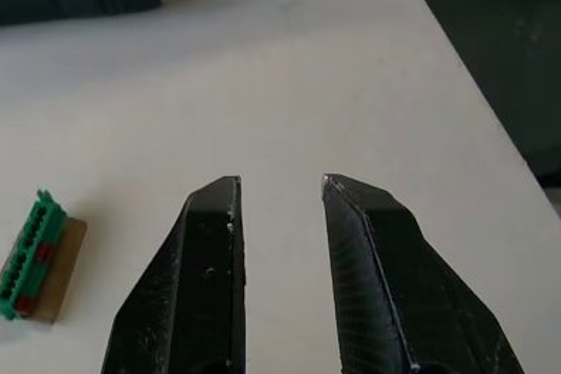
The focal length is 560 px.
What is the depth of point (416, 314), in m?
0.064
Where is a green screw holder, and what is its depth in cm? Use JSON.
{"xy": [17, 292], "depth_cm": 20.1}
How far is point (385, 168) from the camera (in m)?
0.242
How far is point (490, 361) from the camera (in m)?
0.062
